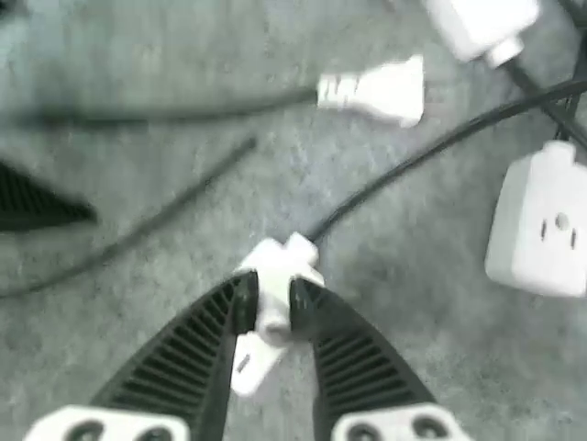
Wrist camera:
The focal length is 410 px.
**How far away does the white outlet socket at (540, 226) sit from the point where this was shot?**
0.149 m

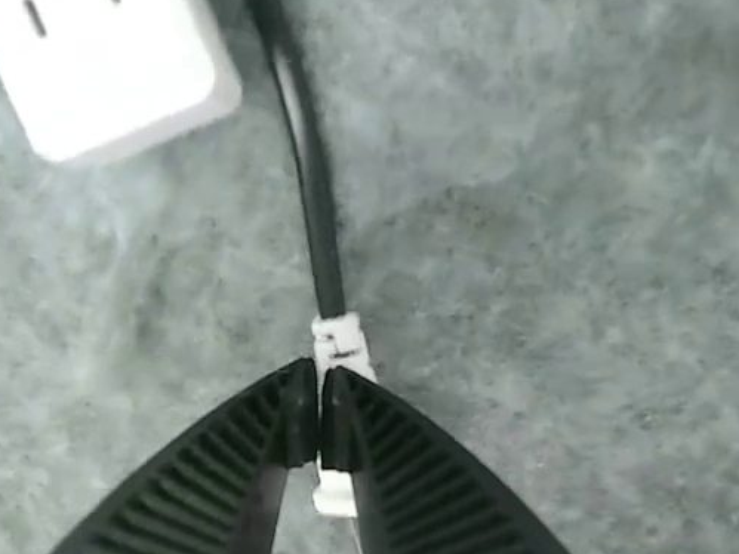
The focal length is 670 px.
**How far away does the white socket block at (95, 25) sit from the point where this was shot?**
0.096 m

